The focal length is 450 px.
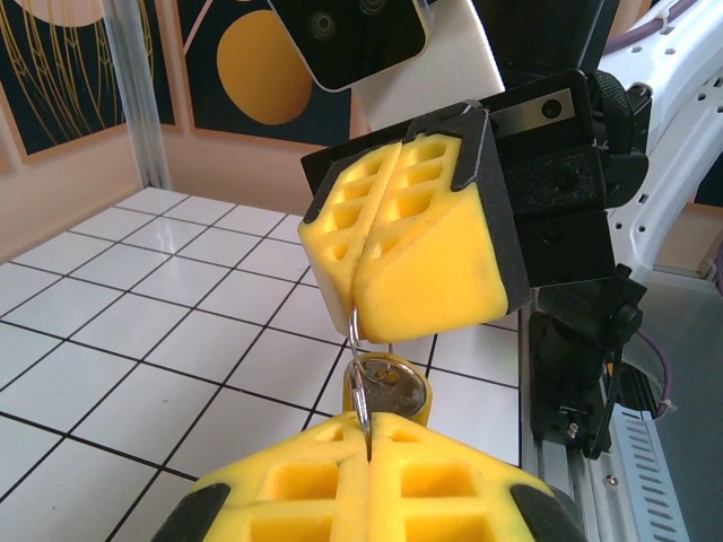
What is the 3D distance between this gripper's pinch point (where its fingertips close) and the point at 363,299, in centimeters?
2.9

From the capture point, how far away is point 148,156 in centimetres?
88.0

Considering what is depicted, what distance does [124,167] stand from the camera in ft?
2.816

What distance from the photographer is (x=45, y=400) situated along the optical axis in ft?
1.419

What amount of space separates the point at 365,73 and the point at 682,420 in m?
0.501

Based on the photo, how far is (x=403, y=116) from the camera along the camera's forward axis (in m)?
0.170

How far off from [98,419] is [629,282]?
1.643ft

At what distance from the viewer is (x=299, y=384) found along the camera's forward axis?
46.9cm

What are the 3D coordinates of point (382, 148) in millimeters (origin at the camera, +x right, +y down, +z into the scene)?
(7, -39, 139)

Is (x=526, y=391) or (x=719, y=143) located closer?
(x=719, y=143)

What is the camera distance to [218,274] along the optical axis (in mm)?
628

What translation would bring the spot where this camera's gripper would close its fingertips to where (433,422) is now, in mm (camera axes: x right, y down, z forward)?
(71, 112, 343)

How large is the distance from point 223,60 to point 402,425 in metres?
0.824

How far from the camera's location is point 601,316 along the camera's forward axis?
0.399 meters

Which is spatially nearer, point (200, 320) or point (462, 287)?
point (462, 287)

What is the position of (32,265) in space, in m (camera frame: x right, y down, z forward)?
(-0.458, -0.011, 0.619)

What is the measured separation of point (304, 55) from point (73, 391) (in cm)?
44.4

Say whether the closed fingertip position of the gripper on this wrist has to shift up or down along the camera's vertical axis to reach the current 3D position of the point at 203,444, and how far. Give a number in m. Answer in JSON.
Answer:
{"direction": "down", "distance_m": 0.121}

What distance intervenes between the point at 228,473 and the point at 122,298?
578 millimetres

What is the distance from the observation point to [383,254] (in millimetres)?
102

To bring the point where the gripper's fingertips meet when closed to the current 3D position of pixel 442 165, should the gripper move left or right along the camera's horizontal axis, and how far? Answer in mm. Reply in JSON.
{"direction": "right", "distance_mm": 20}

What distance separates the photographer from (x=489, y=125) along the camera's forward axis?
4.86 inches

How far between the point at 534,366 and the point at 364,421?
1.496 feet

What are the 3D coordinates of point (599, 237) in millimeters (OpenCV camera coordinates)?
(78, -12, 144)

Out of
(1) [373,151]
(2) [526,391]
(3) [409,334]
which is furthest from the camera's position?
(2) [526,391]

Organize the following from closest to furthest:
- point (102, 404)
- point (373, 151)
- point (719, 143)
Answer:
point (373, 151)
point (719, 143)
point (102, 404)

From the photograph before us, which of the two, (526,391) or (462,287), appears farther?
(526,391)
